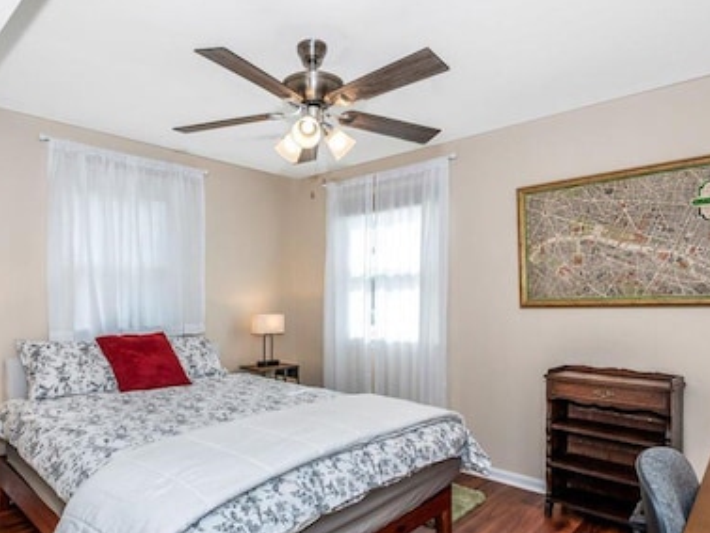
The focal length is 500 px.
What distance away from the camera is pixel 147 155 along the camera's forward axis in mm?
3948

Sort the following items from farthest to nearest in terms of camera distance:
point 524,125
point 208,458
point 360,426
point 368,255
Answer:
1. point 368,255
2. point 524,125
3. point 360,426
4. point 208,458

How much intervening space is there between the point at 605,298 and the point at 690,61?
134 cm

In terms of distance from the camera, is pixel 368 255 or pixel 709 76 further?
pixel 368 255

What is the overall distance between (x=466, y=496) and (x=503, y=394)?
0.77 m

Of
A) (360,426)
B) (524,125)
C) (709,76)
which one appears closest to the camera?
(360,426)

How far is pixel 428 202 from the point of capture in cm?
408

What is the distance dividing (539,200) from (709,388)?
4.83 ft

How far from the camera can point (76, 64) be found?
2594mm

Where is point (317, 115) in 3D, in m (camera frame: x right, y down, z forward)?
(-0.19, -0.70, 2.43)

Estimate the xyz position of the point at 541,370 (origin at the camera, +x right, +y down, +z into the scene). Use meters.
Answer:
(1.25, 0.72, 3.52)

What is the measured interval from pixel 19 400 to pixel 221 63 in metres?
2.42

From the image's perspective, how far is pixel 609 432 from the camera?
9.77ft

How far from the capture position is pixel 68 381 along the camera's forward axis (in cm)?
296

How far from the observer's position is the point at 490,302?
377 cm

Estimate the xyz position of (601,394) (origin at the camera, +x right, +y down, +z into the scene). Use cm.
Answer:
(139, 74, 297)

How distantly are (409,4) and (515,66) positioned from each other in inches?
35.4

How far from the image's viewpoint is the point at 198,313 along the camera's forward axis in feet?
13.6

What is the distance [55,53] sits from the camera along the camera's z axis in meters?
2.47

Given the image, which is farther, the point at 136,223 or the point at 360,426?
the point at 136,223

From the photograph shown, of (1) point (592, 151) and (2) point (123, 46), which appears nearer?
(2) point (123, 46)

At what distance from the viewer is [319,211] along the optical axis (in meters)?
4.87

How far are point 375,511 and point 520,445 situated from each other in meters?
1.76
